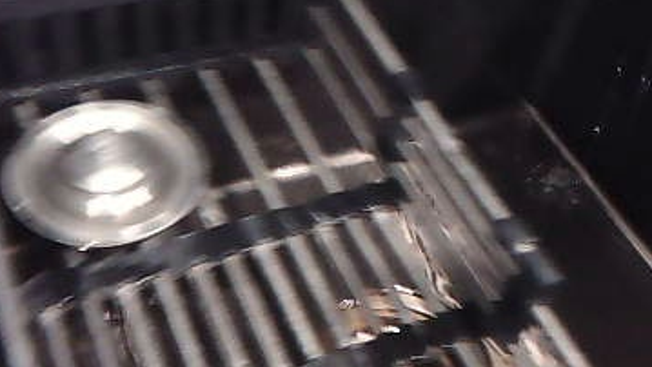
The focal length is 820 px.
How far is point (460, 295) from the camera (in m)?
0.389
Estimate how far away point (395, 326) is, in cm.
37.8
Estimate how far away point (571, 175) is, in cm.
65.3
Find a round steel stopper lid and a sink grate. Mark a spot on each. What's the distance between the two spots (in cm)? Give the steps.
Round steel stopper lid: pixel (104, 173), depth ≈ 37.7 cm
Sink grate: pixel (169, 349), depth ≈ 35.3 cm
Difference across the image ≈ 8.3 cm
Depth difference = 37.7 - 35.3 = 2.4 cm
Straight-line distance = √(difference across the image² + depth difference²) = √(8.3² + 2.4²) = 8.6 cm
